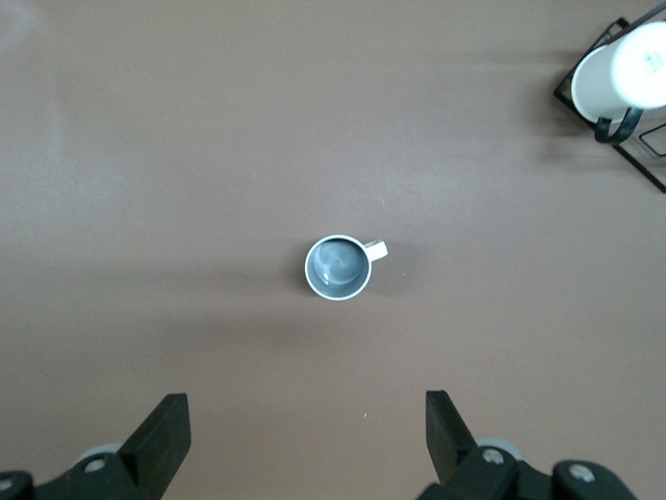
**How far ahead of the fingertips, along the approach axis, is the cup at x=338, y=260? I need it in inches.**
16.2 inches

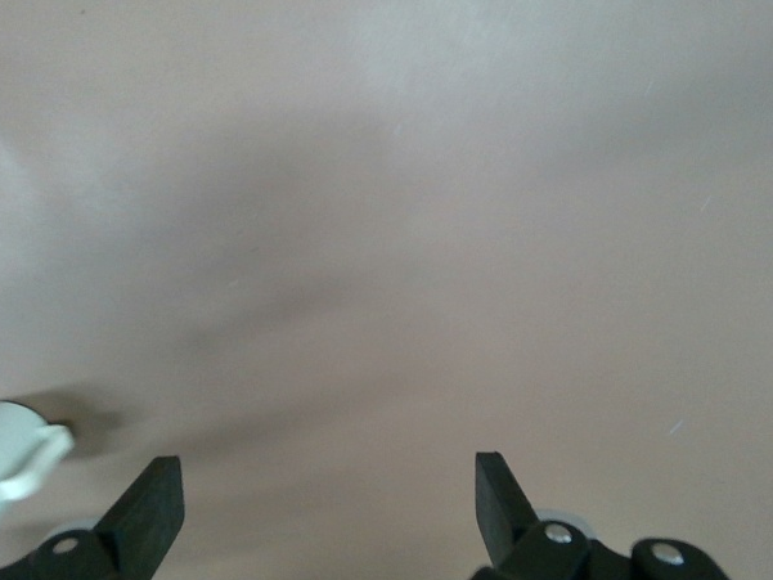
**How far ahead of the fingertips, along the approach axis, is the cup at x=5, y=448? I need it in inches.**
10.0 inches

